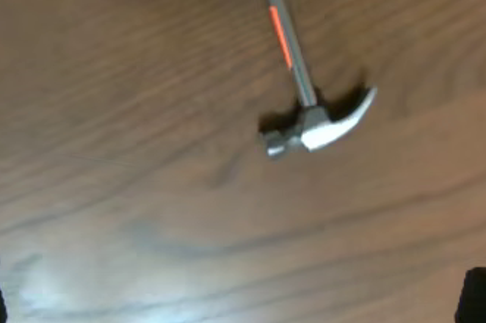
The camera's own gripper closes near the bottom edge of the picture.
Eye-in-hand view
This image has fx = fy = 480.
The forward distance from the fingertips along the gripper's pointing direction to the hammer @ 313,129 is 15.3 cm.
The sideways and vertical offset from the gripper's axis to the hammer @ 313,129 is 4.4 cm right and 2.9 cm down.
